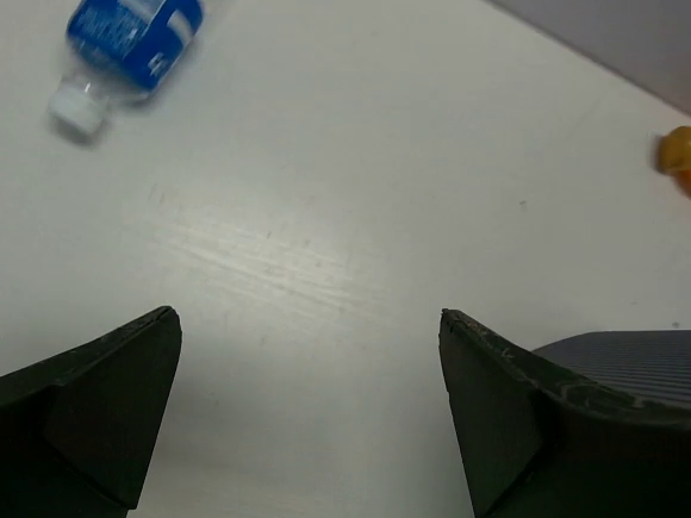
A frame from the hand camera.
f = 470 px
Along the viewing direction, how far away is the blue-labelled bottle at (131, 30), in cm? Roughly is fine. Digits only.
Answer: 27
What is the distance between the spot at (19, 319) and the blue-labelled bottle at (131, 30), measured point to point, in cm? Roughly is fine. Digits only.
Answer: 20
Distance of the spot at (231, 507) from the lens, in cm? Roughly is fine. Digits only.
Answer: 32
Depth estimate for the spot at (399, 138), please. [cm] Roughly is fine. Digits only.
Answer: 39
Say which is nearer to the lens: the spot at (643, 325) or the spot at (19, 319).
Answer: spot at (19, 319)
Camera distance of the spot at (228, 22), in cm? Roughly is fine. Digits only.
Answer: 35
